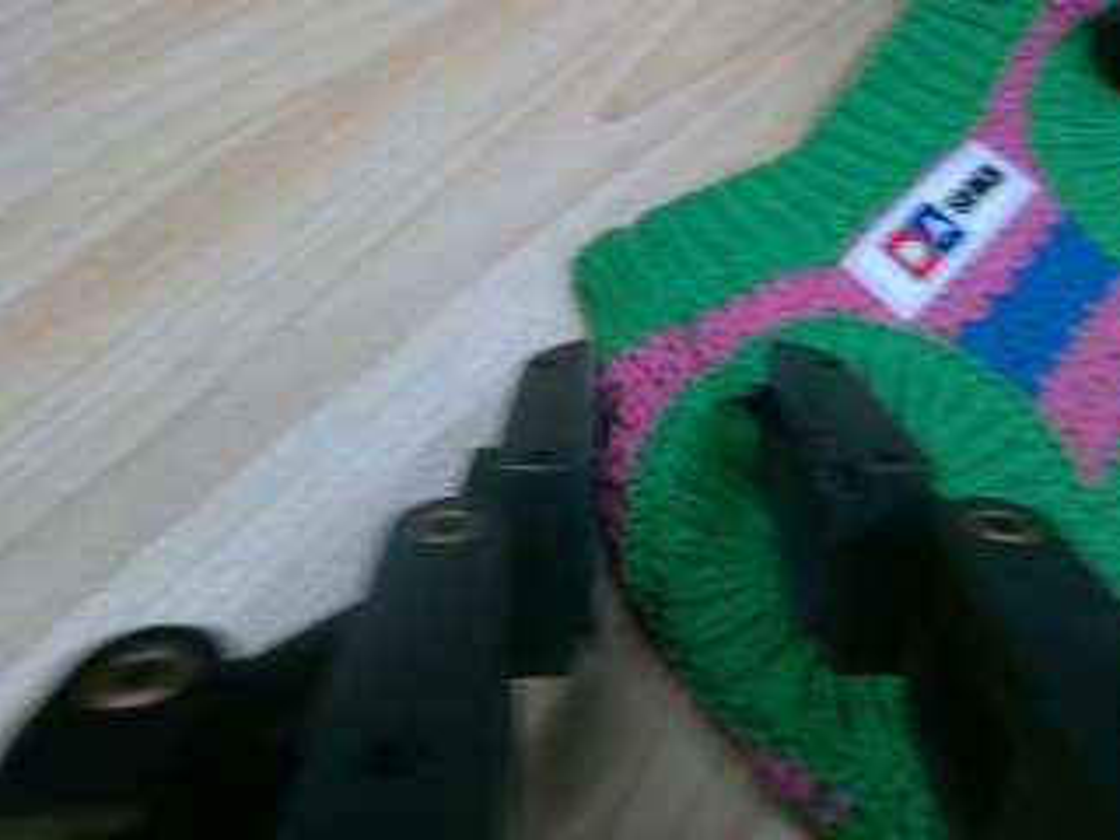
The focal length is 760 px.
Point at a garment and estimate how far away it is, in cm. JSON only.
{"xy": [1065, 253], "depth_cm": 12.5}
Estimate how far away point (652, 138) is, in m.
0.138
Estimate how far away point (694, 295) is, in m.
0.106
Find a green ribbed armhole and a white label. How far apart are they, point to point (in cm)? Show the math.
Green ribbed armhole: pixel (764, 225), depth ~ 11.3 cm
White label: pixel (908, 257), depth ~ 12.1 cm
Offset across the image ~ 2.5 cm
Depth offset = 12.1 - 11.3 = 0.8 cm
Straight-line distance = sqrt(offset across the image**2 + depth offset**2) = sqrt(2.5**2 + 0.8**2) = 2.6 cm
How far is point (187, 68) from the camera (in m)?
0.136
